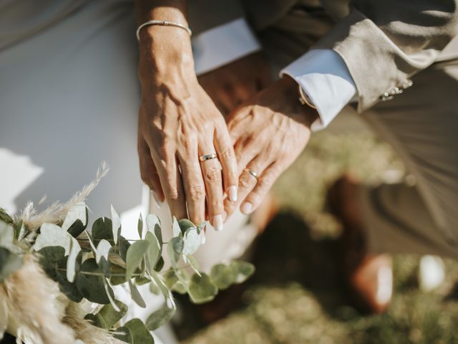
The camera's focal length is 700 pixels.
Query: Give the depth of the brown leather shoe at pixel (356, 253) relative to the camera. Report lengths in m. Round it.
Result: 1.27
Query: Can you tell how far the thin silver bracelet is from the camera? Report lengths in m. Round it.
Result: 0.82
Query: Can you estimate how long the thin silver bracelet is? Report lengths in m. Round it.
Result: 0.06
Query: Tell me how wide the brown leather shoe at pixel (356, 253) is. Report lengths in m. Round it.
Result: 0.09
